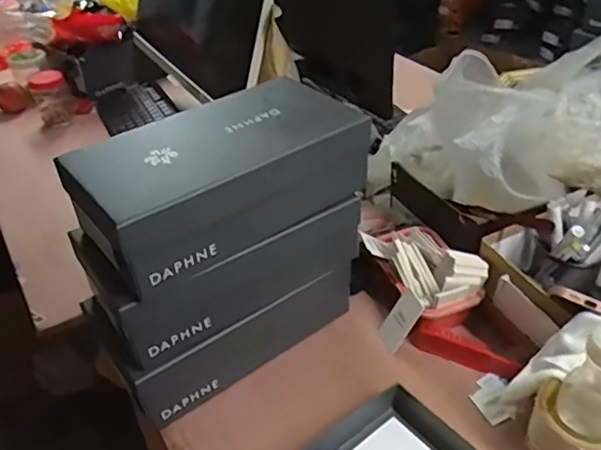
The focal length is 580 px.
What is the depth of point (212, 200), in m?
0.583
